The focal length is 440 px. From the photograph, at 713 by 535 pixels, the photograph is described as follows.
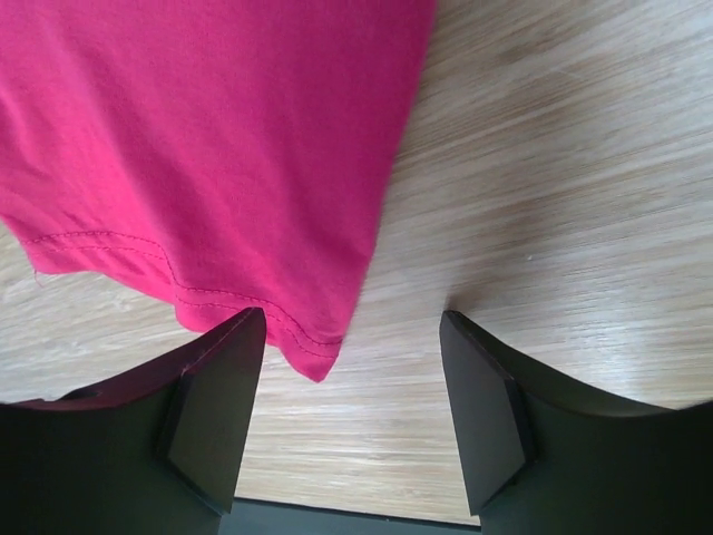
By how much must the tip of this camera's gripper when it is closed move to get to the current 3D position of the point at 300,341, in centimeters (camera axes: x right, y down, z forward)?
(-2.1, 1.2, 2.7)

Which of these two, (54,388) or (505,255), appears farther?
(54,388)

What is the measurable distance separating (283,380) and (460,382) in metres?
0.11

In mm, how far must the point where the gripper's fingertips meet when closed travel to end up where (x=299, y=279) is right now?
24

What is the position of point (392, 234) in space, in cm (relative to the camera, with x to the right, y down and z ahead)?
(1.1, -1.0, 13.8)

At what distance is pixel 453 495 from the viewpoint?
225 millimetres

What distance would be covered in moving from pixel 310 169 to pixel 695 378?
0.13 meters

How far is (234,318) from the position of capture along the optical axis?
0.13 metres

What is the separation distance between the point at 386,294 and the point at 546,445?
91 millimetres

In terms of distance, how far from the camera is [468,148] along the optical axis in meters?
0.11

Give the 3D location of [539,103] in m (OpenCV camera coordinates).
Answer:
(0.042, -0.038, 0.101)

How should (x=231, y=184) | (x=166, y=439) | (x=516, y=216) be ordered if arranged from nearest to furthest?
(x=166, y=439) < (x=516, y=216) < (x=231, y=184)

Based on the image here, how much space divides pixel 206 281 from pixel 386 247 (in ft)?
0.24

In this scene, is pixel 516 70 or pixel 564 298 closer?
pixel 516 70

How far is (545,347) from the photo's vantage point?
0.14 m

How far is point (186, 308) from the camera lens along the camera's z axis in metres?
0.17

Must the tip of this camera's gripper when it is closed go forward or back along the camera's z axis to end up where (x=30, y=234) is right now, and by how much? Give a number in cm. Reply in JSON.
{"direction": "forward", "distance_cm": 2.8}

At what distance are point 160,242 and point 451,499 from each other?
19.2 cm

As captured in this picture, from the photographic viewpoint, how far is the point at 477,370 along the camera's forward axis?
4.18 inches

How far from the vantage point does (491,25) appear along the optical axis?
9.5cm

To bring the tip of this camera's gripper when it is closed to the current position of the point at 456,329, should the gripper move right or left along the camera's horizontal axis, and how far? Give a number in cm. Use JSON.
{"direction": "right", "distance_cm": 3.2}

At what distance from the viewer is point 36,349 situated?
0.959ft

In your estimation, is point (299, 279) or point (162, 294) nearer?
point (299, 279)

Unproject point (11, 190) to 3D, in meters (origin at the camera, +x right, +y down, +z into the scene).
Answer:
(-0.134, -0.030, 0.167)

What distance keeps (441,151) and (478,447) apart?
0.08 m

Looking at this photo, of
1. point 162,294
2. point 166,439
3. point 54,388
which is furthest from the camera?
point 54,388

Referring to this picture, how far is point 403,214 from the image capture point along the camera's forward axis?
13.2 centimetres
